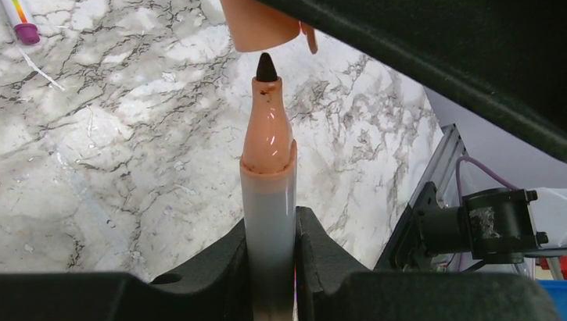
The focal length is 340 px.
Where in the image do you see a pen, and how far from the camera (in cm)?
(269,176), 8.3 cm

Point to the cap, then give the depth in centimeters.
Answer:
(260, 23), 6.7 centimeters

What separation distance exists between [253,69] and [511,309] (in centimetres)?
31.3

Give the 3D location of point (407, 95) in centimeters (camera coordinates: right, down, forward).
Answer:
(21.2, -11.0, 57.3)

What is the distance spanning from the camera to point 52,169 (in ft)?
0.626

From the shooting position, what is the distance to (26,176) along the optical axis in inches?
7.16

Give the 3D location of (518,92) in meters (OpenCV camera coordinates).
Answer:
(0.045, -0.013, 0.063)

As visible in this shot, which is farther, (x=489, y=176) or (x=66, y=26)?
(x=489, y=176)

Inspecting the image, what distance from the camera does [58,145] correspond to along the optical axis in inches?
7.71

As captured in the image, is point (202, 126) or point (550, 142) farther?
point (202, 126)

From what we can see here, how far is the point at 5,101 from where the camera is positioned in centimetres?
18.4

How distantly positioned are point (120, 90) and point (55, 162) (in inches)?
2.49

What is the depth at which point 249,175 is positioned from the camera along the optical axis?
0.276 feet

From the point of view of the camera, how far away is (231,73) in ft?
0.994

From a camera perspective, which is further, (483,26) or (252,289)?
(252,289)

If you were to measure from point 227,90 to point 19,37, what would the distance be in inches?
5.55

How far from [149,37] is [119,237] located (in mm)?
146

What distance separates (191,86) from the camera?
0.883ft

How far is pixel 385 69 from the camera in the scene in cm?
53.2
